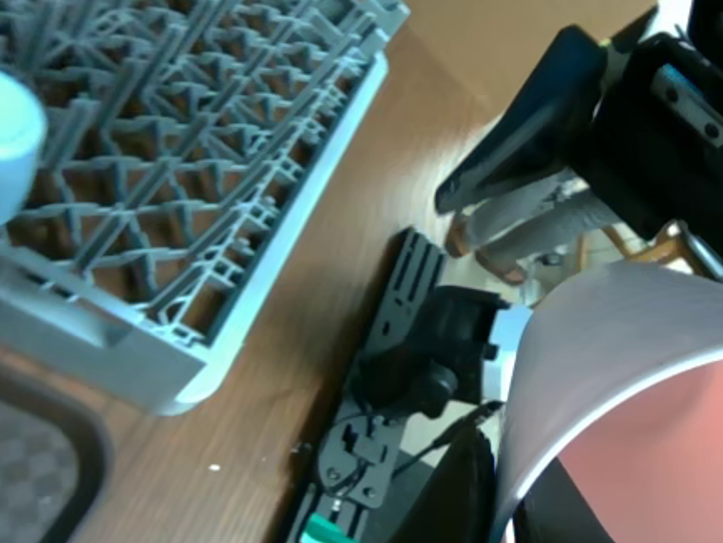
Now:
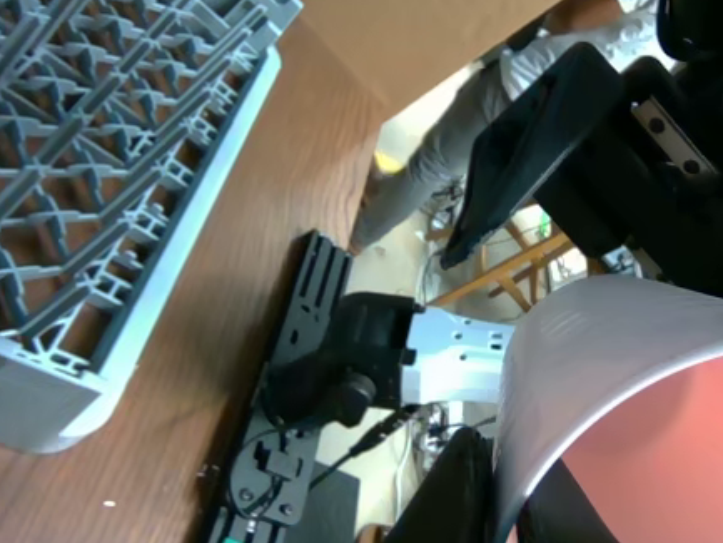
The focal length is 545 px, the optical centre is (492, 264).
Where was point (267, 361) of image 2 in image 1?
[360, 349]
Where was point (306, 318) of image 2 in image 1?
[398, 310]
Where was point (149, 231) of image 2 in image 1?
[261, 221]
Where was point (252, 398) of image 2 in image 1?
[345, 383]
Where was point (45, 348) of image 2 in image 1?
[169, 321]
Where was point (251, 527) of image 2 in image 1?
[336, 505]
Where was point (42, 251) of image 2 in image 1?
[172, 235]
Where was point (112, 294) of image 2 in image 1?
[226, 277]
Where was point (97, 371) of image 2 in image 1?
[209, 345]
